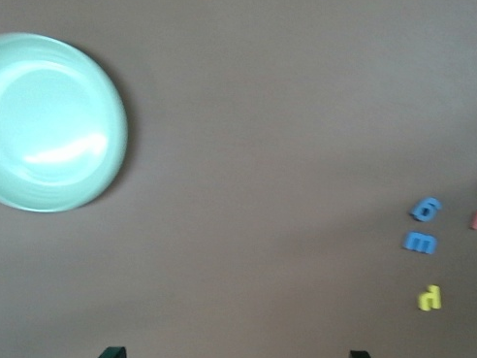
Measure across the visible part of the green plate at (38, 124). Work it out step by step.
Actual size ≈ 19.9 cm
Opposite edges: (37, 35), (37, 211)
Size in pixels = 211 - 35 = 176 px
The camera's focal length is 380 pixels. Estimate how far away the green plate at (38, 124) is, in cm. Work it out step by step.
Depth = focal length * actual size / size in pixels = 380 * 19.9 / 176 = 43.0 cm
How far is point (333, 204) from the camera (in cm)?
48.9
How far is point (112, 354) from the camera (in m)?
0.144
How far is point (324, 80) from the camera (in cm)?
46.0
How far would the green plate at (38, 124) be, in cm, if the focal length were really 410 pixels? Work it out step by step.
Depth = focal length * actual size / size in pixels = 410 * 19.9 / 176 = 46.4 cm
